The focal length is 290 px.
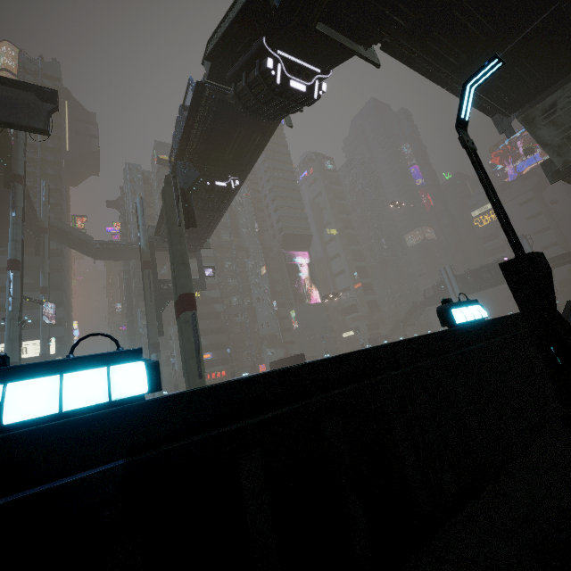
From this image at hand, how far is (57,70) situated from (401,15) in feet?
257

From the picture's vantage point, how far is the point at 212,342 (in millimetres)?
54156

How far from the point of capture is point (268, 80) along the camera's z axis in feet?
40.8

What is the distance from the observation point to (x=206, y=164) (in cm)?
2084

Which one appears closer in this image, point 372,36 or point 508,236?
point 508,236

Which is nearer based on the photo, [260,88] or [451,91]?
[260,88]

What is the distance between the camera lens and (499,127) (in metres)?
19.2

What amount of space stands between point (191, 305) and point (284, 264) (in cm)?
5566

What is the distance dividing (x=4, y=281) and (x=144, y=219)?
29.5m

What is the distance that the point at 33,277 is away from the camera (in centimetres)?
4534

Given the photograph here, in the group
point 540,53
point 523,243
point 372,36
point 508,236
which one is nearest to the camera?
point 508,236

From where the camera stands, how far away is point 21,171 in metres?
28.0

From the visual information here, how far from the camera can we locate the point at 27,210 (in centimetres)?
3853

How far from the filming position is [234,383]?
263 centimetres

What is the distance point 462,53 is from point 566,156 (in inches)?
546

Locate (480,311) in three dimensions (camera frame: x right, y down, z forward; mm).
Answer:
(3622, 489, 5305)

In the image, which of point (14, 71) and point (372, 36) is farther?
point (14, 71)

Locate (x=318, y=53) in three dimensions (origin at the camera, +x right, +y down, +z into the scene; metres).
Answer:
(1.47, -10.51, 12.91)

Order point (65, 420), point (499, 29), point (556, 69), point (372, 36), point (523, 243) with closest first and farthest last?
point (65, 420) → point (372, 36) → point (499, 29) → point (556, 69) → point (523, 243)

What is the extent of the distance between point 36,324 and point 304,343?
1932 inches

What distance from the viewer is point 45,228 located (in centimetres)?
4075

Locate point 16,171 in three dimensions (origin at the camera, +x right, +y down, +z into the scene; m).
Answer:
(-26.03, -11.01, 27.62)

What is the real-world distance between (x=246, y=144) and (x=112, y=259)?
40970mm
